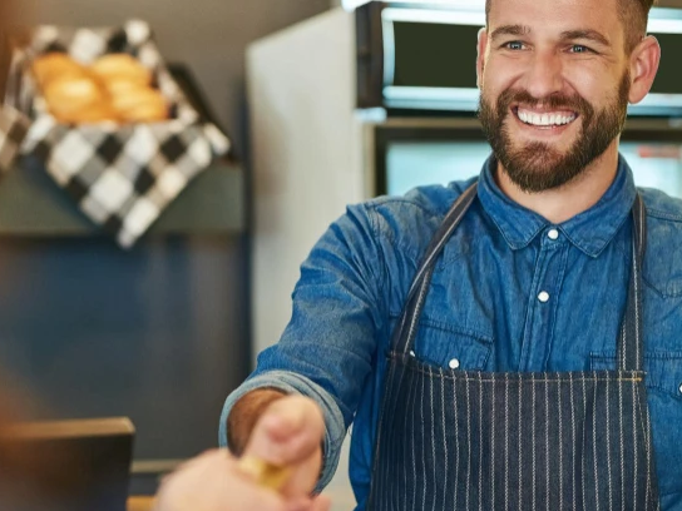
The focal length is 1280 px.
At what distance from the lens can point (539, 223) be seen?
1.80 m

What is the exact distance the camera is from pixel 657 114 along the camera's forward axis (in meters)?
3.37

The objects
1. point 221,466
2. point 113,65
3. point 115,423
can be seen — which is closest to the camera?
point 221,466

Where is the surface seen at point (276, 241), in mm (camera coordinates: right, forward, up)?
(-178, 3534, 40)

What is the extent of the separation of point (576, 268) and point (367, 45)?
139cm

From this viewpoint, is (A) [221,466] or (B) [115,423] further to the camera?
(B) [115,423]

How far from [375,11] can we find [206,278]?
1035 mm

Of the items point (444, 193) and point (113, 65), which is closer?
point (444, 193)

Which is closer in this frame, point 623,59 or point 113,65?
point 623,59

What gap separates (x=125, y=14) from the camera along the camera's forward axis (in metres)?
3.66

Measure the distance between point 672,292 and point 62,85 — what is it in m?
1.88

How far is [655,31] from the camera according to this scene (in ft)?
10.8

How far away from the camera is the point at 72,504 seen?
0.38m

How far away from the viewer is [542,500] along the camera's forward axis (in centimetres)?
168

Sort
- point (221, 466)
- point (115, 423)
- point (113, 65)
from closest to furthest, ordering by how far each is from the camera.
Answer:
point (221, 466) → point (115, 423) → point (113, 65)

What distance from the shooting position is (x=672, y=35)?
3310 mm

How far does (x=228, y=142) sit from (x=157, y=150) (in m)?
0.19

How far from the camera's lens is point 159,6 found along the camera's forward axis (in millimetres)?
3697

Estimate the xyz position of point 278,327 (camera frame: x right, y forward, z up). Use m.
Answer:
(-0.17, 3.49, -0.20)

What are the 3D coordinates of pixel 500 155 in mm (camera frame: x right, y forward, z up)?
(227, 1831, 141)

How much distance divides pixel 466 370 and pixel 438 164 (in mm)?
1525

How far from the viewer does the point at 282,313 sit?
11.3 feet

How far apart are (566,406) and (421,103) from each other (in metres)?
1.52
